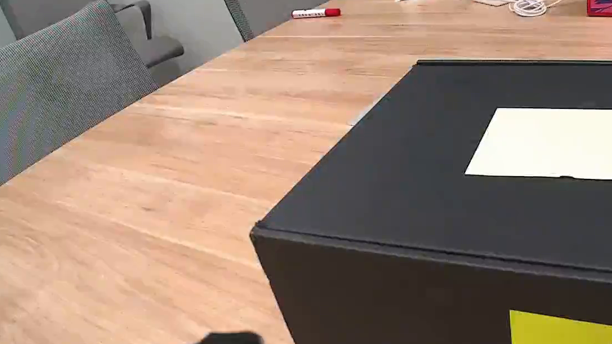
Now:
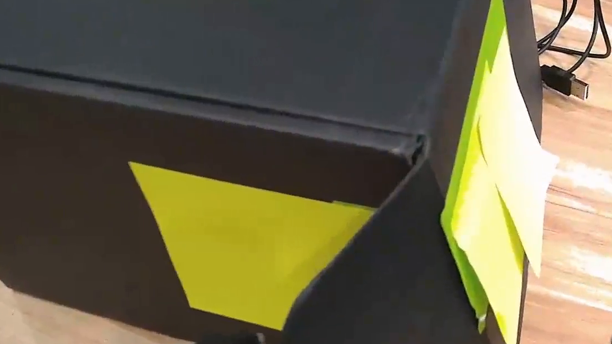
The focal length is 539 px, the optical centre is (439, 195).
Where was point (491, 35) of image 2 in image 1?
out of view
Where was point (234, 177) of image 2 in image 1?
[582, 318]
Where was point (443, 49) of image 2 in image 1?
out of view
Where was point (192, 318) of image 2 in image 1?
out of view
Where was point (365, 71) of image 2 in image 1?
out of view
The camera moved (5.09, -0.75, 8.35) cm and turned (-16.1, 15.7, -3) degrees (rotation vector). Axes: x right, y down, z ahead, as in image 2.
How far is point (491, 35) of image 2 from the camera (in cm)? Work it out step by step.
Same point in image 1: out of view, so can't triangulate
Estimated depth ≈ 20.0 cm
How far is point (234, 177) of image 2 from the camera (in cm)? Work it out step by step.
Same point in image 1: (582, 318)
Lens distortion: small
Without the rotation = (582, 318) rotated by (16.1, -15.7, 3) degrees = (426, 165)
Disparity in x = 426 - 234 = 192 px
Pixels from centre = 426 - 439 = -13 px
Depth = (focal length · move right - pixels from centre · move ahead) / disparity = (539 · 5.09 - (-13) · 8.35) / 192 = (2743.51 - (-108.55)) / 192 = 2852.06 / 192 = 14.9 cm
